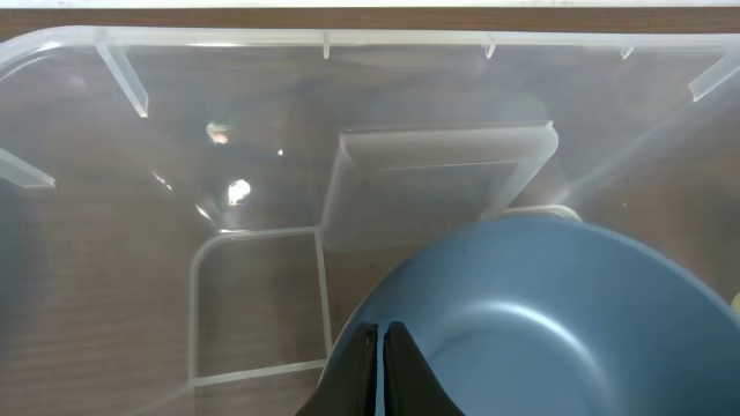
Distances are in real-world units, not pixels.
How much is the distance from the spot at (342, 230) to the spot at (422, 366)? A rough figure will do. 133 mm
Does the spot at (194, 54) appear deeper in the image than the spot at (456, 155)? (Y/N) N
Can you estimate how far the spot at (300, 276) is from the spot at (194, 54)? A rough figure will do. 136 mm
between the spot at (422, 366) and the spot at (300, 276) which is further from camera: The spot at (300, 276)
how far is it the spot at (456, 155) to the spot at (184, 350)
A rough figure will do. 165 mm
